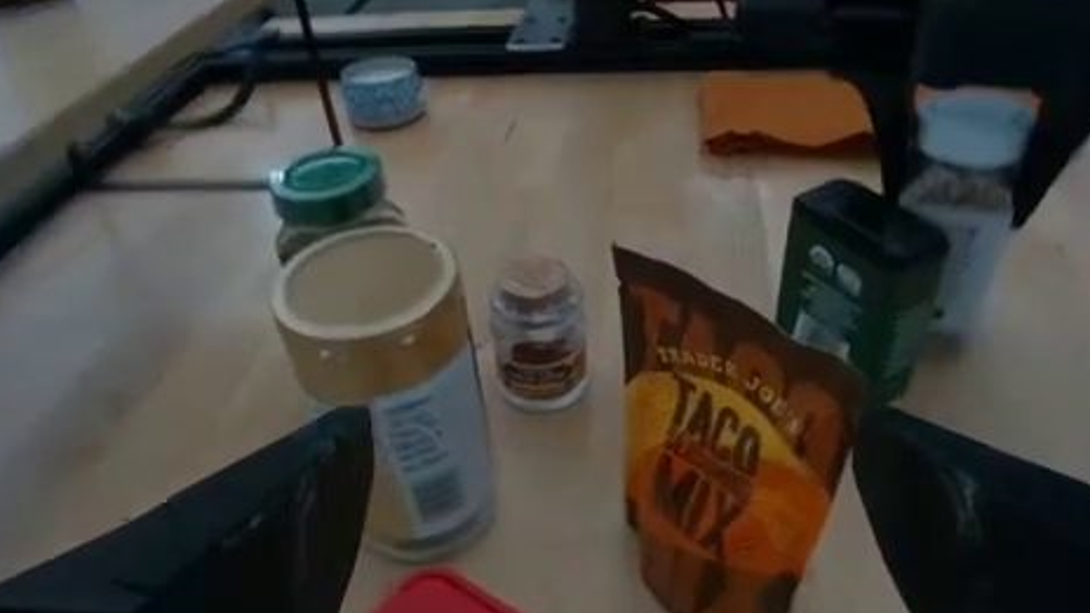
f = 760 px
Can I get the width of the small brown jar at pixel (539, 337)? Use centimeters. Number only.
4.0
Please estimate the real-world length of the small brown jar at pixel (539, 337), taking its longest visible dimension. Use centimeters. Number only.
6.9
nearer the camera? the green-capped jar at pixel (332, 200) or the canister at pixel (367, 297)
canister
